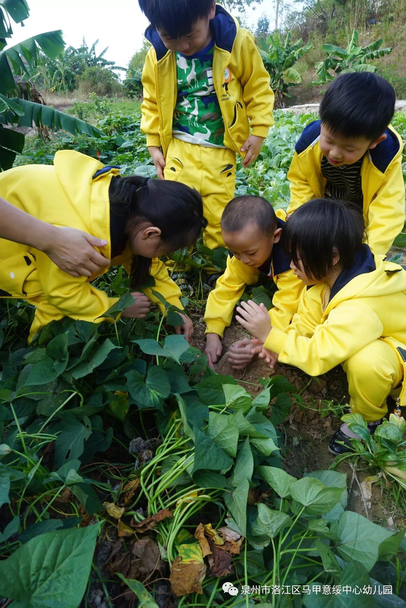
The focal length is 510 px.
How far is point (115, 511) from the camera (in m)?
0.919
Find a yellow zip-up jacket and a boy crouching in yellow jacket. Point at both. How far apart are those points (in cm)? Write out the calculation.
Yellow zip-up jacket: pixel (251, 277), depth: about 149.4 cm
Boy crouching in yellow jacket: pixel (247, 270), depth: about 146.9 cm
Offset in the image plane: about 2.4 cm
Depth offset = 149.4 - 146.9 = 2.5 cm
Total distance = sqrt(offset in the image plane^2 + depth offset^2) = sqrt(2.4^2 + 2.5^2) = 3.5 cm
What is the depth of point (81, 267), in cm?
109.9
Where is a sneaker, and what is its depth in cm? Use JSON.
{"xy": [346, 438], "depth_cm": 112.7}
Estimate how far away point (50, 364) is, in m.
1.044
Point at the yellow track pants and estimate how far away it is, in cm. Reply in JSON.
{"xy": [204, 180], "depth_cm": 162.7}
